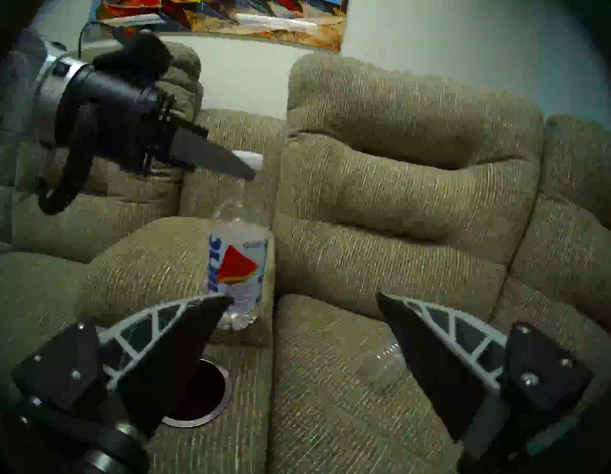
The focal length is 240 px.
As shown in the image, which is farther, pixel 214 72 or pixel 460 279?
pixel 214 72

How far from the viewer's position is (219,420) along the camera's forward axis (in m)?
0.235

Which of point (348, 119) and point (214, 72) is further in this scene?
point (214, 72)

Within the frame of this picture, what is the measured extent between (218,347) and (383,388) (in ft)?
0.910

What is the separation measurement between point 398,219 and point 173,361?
56.9cm

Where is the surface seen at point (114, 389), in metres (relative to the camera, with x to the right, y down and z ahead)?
(-0.049, 0.039, 0.049)

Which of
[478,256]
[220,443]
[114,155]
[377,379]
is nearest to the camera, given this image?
[114,155]

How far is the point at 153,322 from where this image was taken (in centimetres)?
7.4

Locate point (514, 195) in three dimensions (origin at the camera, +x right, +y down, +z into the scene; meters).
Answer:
(0.474, -0.093, 0.465)

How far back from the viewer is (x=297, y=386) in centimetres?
35.6

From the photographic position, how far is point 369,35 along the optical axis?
85.5 centimetres

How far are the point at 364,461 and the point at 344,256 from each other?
41.2 cm

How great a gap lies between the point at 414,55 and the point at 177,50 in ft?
3.088

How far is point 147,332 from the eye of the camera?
2.78 inches

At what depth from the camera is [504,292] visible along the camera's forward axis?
502 millimetres

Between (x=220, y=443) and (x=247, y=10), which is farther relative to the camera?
(x=247, y=10)

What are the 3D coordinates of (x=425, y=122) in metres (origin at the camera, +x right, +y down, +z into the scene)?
(0.294, -0.278, 0.535)

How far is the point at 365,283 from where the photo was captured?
0.565 m

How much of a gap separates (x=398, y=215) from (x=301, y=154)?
29.0cm

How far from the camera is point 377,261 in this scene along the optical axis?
0.567m

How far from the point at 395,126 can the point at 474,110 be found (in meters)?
0.199

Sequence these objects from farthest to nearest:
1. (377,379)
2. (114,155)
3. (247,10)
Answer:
(247,10)
(377,379)
(114,155)

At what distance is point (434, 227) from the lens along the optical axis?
535 millimetres
